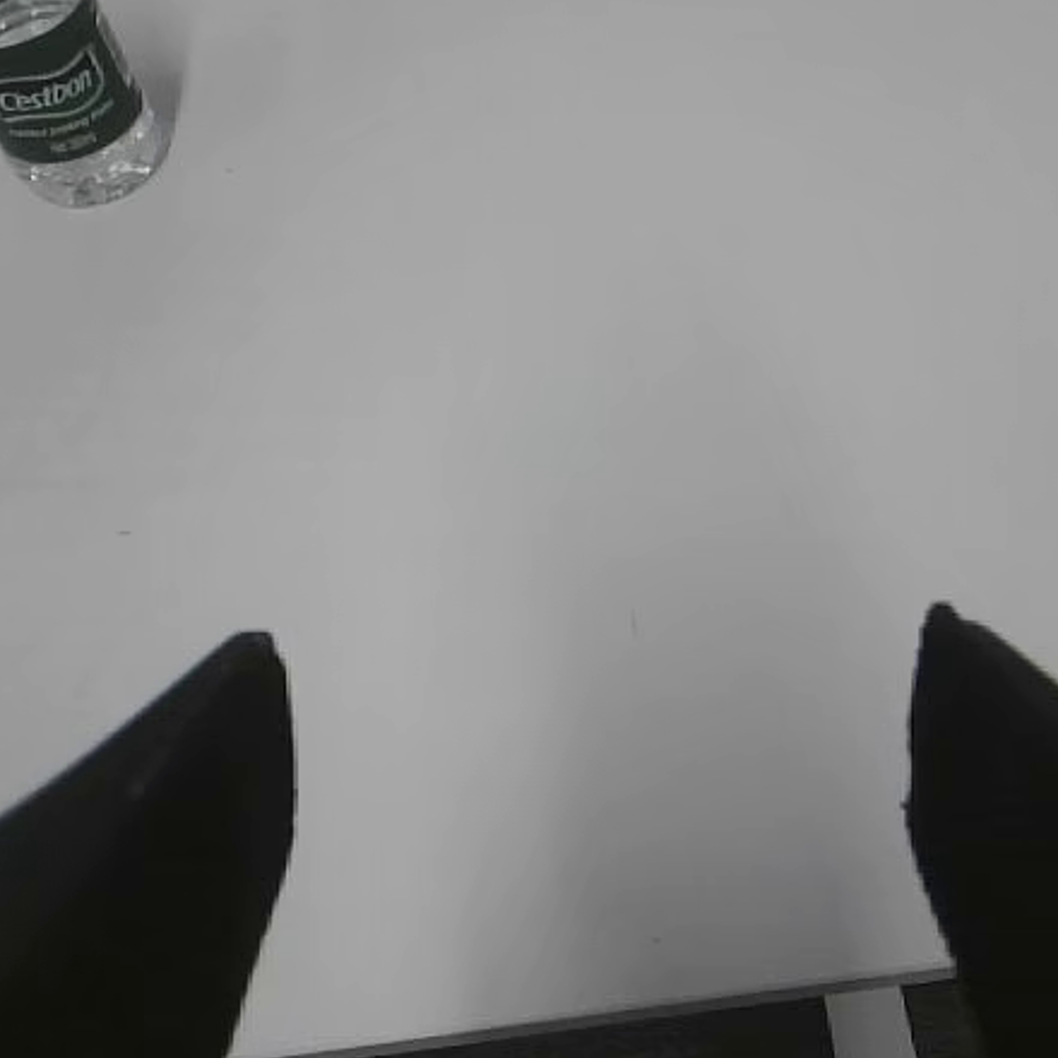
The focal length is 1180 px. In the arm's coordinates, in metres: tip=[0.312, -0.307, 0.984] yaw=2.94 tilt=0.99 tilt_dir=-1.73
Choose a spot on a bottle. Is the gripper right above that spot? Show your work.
Bottle: at (49, 80)
Going straight down, the gripper lands at: (639, 1007)
Error right in the image: about -0.209 m
Error up in the image: about 0.315 m
Image right, in the arm's axes = (cos(yaw), sin(yaw)) = (cos(2.94), sin(2.94)) = (-0.980, 0.200)
Image up, in the arm's axes = (-sin(yaw), cos(yaw)) = (-0.200, -0.980)
Move = error right * image right + error up * image up = -0.209 * (-0.980, 0.200) + 0.315 * (-0.200, -0.980) = (0.142, -0.350) m
Target = tip + move = (0.312, -0.307) + (0.142, -0.350) = (0.454, -0.657) m
Distance to move = sqrt(0.142^2 + (-0.350)^2) = 0.378 m
Lined up (within 0.02 m)? 0.378 >= 0.02, so no
